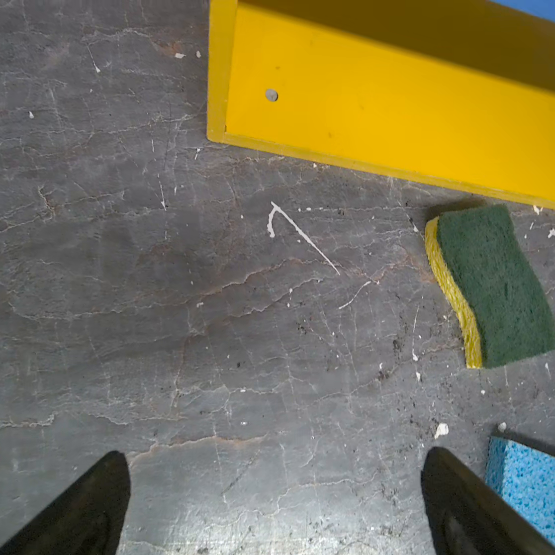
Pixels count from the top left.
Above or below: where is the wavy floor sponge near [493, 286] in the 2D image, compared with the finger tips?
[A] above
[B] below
[A] above
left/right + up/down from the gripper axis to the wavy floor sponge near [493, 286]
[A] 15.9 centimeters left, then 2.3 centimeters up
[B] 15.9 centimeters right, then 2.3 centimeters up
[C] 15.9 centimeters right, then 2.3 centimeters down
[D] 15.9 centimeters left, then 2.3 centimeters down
[C] 15.9 centimeters right, then 2.3 centimeters down
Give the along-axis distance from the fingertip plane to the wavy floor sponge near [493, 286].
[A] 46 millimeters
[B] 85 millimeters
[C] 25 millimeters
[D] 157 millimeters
[D] 157 millimeters
